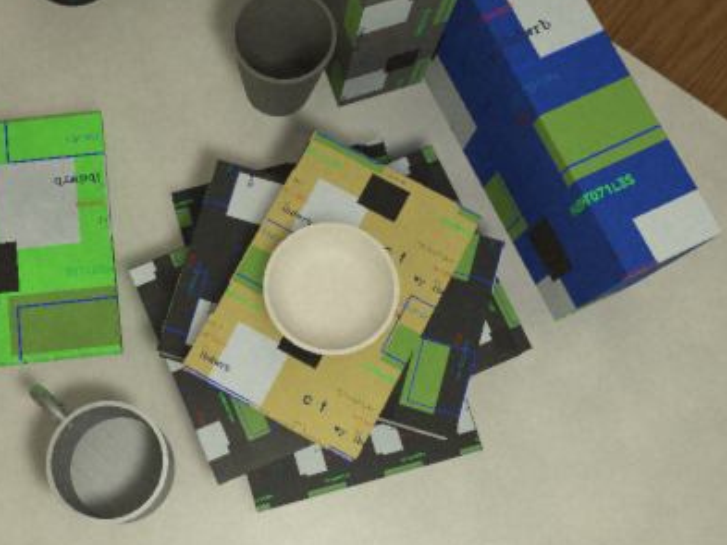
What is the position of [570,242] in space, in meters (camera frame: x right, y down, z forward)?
(0.128, -0.019, 0.697)

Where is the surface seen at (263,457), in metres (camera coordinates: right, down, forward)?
(-0.065, 0.119, 0.692)

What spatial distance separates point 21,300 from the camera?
2.371 feet

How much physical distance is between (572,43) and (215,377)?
0.296 meters

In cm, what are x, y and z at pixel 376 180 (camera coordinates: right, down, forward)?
(0.7, -5.9, 68.8)

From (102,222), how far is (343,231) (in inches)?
7.44

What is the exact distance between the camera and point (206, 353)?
25.61 inches

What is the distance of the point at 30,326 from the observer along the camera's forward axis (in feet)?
2.361

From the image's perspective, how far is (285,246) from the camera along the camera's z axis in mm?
654

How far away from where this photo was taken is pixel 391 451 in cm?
73.0

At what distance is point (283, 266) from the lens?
65.9 centimetres

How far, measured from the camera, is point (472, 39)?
2.289ft

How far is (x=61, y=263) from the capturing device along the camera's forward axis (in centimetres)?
73.2

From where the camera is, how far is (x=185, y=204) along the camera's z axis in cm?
75.1
